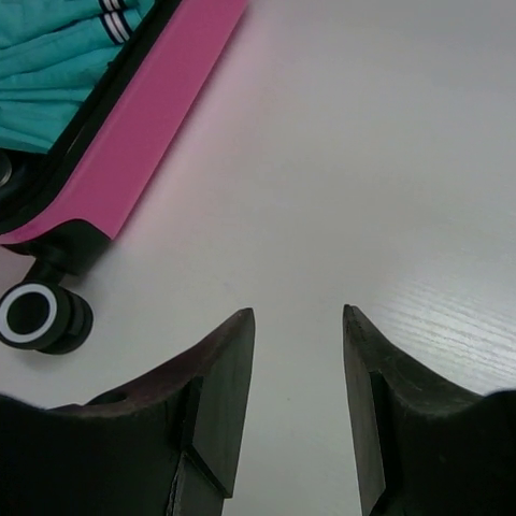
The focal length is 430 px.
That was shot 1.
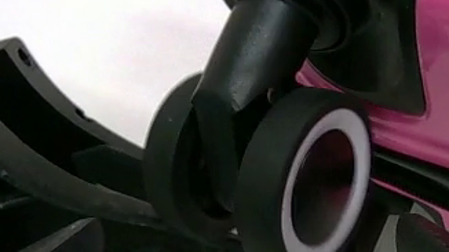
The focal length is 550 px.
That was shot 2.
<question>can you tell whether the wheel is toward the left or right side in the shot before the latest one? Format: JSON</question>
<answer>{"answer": "left"}</answer>
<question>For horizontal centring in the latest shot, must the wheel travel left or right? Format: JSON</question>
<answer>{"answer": "left"}</answer>
